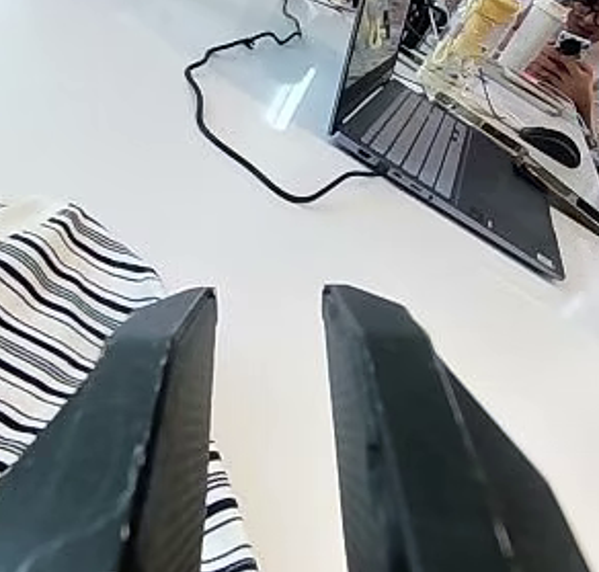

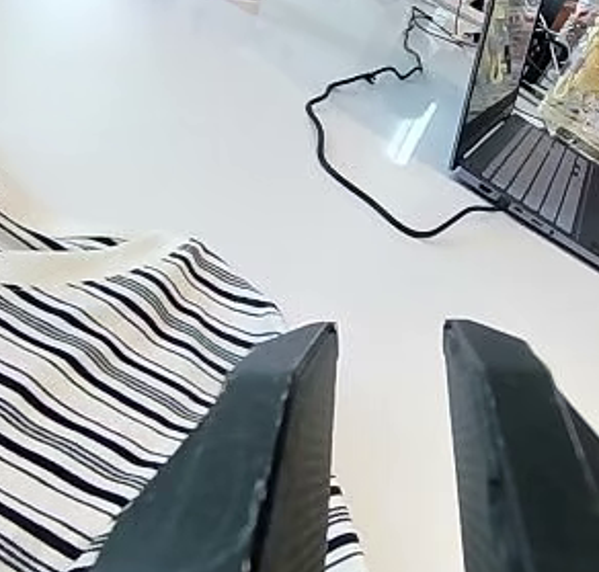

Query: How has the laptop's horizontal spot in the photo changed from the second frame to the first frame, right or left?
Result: left
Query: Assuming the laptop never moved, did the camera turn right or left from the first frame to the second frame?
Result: left
